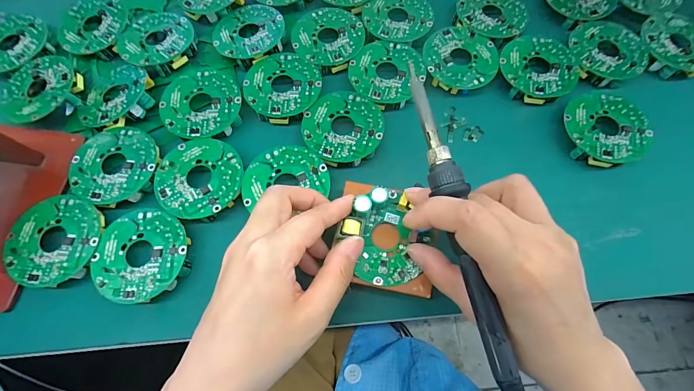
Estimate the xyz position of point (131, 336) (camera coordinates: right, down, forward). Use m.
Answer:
(-0.173, 0.113, 0.259)

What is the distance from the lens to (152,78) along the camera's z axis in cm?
28.2

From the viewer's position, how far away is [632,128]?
0.255 m

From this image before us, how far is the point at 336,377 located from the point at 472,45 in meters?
0.367

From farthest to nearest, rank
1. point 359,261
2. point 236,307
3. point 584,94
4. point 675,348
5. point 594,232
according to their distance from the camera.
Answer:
point 675,348
point 584,94
point 594,232
point 359,261
point 236,307

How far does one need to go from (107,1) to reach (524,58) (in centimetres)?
38.3

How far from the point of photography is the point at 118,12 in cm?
29.4

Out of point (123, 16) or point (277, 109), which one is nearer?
point (277, 109)

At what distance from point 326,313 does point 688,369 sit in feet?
4.073

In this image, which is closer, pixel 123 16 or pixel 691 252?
pixel 691 252

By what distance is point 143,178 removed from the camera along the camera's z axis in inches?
9.65

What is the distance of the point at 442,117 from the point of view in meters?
0.278

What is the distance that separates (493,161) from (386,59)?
0.414 feet

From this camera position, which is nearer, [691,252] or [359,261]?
[359,261]

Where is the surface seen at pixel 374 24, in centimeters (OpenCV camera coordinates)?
(2.5, -15.5, 29.4)

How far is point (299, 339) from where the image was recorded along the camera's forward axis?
0.163 metres

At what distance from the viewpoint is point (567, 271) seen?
0.160 meters

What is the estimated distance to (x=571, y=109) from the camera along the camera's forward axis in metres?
0.265

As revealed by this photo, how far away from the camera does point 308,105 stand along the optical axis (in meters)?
0.267

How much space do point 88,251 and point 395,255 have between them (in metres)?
0.216

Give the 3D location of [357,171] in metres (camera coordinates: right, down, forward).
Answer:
(0.009, -0.019, 0.265)

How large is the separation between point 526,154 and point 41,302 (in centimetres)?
39.4

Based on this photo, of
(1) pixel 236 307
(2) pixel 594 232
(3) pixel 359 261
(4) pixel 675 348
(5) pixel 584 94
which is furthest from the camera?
(4) pixel 675 348
